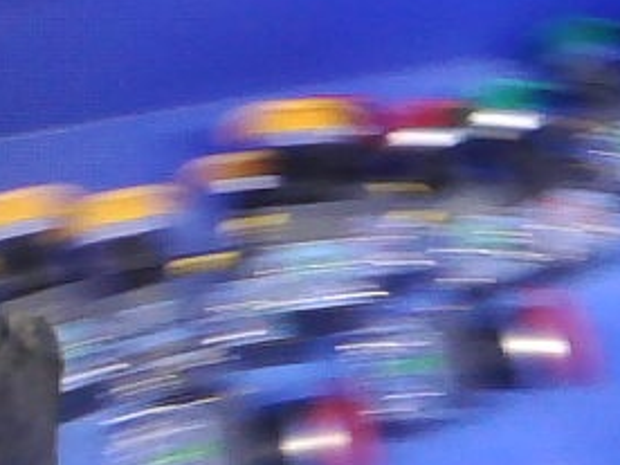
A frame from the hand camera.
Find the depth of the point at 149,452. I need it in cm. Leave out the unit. 38.1
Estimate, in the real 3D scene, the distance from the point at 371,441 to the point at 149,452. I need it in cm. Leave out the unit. 7.4
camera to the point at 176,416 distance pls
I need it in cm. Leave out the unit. 38.0
